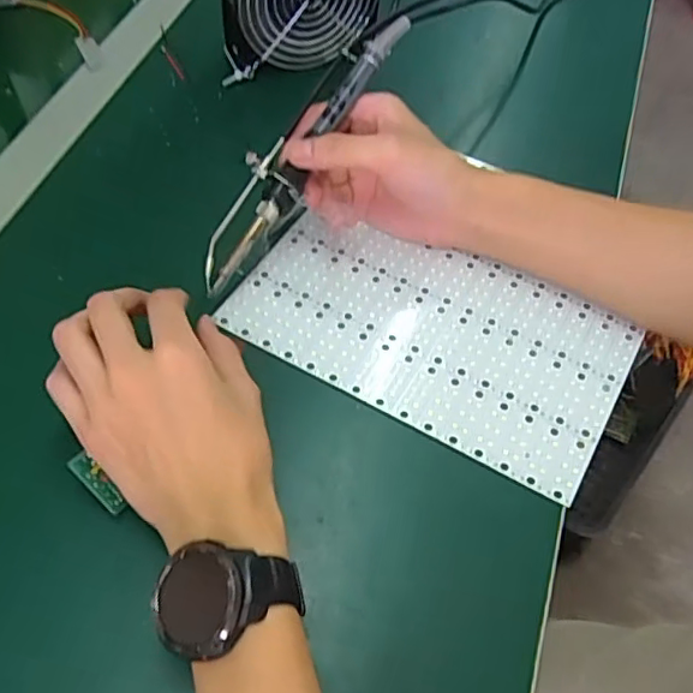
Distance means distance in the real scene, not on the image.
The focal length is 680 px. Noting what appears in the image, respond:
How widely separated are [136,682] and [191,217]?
310mm

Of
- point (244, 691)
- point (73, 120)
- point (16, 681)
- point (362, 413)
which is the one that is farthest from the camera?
point (73, 120)

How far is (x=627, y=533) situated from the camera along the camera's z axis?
3.788 ft

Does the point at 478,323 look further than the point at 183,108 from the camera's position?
No

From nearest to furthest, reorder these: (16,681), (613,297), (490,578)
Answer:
(16,681)
(490,578)
(613,297)

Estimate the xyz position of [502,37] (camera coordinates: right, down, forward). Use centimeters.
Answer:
(13.3, -26.3, 62.1)

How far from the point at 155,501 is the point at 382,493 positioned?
0.122 metres

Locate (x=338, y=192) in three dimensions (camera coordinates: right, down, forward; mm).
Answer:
(-7, -101, 471)

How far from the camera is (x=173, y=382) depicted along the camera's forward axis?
31.3 cm

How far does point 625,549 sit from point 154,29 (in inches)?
40.59

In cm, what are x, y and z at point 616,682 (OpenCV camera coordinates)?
(17.3, 21.8, 42.6)

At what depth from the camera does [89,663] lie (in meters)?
0.308

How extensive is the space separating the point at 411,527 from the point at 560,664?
7.21 inches

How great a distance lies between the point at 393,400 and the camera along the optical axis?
40.2 cm

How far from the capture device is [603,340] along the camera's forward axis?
0.442 m

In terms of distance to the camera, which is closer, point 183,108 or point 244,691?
point 244,691

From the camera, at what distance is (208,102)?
1.823 feet

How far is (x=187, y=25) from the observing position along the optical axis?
1.969 feet

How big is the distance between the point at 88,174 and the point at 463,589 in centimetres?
38.8

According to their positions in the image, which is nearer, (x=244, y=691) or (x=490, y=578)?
(x=244, y=691)

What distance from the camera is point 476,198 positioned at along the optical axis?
16.99 inches

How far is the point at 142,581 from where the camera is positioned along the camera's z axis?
331 millimetres

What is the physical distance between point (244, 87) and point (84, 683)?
17.81 inches
